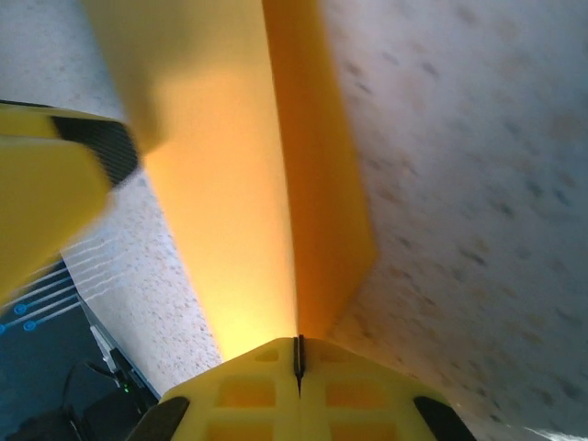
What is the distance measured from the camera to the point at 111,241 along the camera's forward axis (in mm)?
270

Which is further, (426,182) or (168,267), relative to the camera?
(168,267)

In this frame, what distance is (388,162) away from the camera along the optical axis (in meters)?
0.067

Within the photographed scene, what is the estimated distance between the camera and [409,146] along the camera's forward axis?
2.47 inches

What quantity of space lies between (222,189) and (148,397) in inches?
16.50

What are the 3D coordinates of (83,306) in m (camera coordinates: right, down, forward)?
(-0.393, 0.152, 0.660)

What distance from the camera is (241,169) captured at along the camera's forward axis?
0.099 meters

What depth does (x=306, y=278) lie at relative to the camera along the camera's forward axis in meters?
0.094

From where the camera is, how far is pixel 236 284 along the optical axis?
0.129 meters

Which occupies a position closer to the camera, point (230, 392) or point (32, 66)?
point (230, 392)

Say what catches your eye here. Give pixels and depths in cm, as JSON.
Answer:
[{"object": "paper", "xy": [239, 201], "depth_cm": 10.6}]

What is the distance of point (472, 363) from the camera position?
7.0 centimetres

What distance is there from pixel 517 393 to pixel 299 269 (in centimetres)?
5.3

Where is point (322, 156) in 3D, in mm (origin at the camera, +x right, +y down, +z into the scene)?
(6, -14, 76)

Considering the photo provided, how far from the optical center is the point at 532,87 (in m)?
0.047

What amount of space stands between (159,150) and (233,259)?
0.169 feet

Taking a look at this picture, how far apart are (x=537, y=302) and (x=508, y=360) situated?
1.4 cm

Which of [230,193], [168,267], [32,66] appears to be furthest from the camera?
[32,66]
